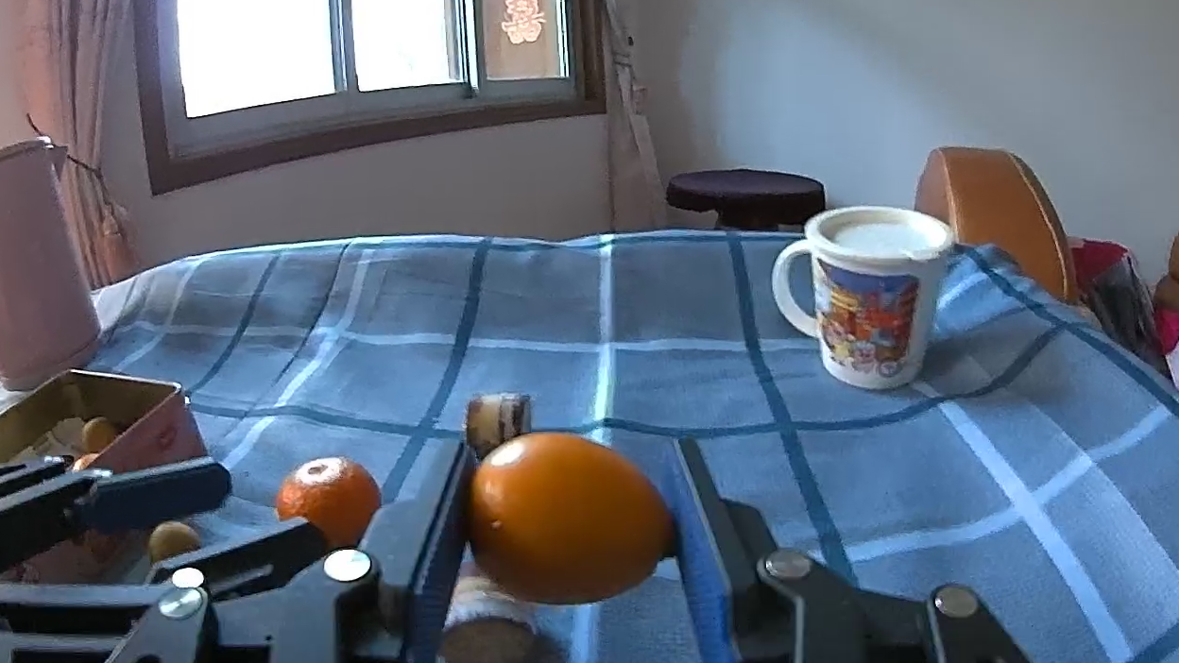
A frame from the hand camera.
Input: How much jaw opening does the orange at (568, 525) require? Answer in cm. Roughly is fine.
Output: 4cm
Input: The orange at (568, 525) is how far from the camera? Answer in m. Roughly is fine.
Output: 0.10m
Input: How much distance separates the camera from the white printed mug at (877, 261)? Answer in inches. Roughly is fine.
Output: 11in
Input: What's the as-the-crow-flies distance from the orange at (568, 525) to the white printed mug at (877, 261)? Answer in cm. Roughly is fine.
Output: 27cm
